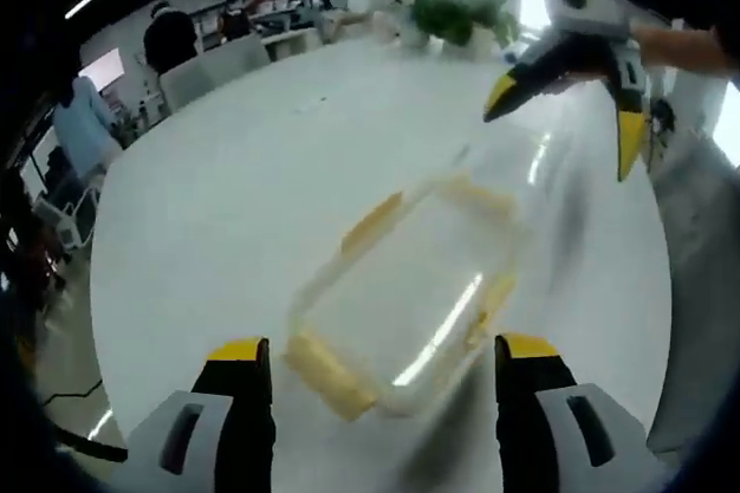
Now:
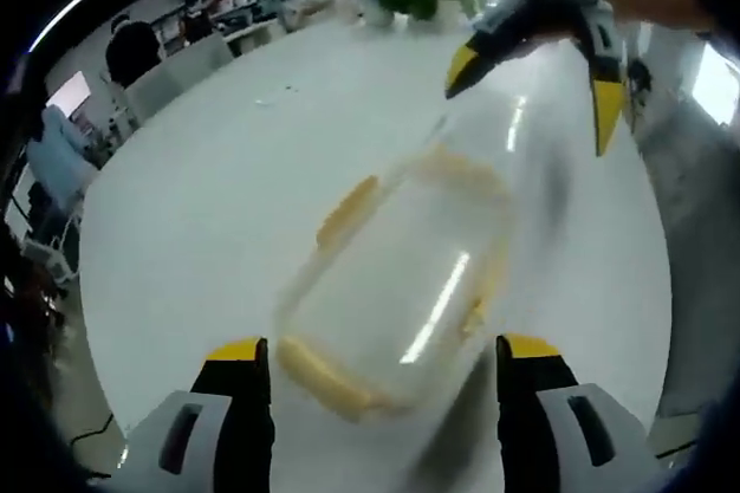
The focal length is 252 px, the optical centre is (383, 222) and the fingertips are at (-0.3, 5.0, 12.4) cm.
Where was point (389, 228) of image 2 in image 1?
[409, 243]
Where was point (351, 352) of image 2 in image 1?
[361, 354]
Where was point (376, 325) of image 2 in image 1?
[388, 331]
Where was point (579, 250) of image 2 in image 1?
[589, 277]
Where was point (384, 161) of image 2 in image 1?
[411, 178]
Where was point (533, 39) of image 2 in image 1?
[568, 77]
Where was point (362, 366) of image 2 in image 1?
[370, 367]
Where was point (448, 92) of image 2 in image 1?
[486, 116]
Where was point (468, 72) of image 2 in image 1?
[507, 98]
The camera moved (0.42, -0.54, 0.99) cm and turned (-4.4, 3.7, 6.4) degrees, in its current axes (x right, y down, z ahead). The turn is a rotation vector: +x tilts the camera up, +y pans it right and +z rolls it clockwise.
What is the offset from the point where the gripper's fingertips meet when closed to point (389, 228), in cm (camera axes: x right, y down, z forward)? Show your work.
In image 1: (409, 243)
Lens distortion: small
Without the rotation = (409, 243) rotated by (4.4, -3.7, -6.4) degrees = (394, 221)
Disparity in y = 221 - 228 = -7 px, too small to triangulate
Estimated depth ≈ 18.0 cm
Right of the camera = (x - centre x) · depth / focal length = (389 - 383) · 18.0 / 252 = 0.4 cm
Down from the camera = (y - centre y) · depth / focal length = (228 - 222) · 18.0 / 252 = 0.4 cm
From the fingertips = (right, down, depth) - fingertips = (0.4, 0.4, 18.0) - (-0.3, 5.0, 12.4) = (0.7, -4.6, 5.6) cm
Between the fingers? no
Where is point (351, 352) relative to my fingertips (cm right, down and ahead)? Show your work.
In image 1: (361, 354)
Lens distortion: small
Without the rotation = (361, 354) rotated by (4.4, -3.7, -6.4) degrees = (359, 333)
Disparity in y = 333 - 352 = -19 px
Pixels from centre = 333 - 222 = 111 px
Depth = (focal length · move down - pixels from centre · move ahead) / disparity = (252 · (-0.54) - 111 · 0.99) / (-19) = (-136.08 - 109.89) / (-19) = -245.97 / (-19) = 12.9 cm
Right of the camera ≈ -1.8 cm
Down from the camera ≈ 7.4 cm
From the fingertips = (right, down, depth) - fingertips = (-1.8, 7.4, 12.9) - (-0.3, 5.0, 12.4) = (-1.5, 2.4, 0.5) cm
Between the fingers? no
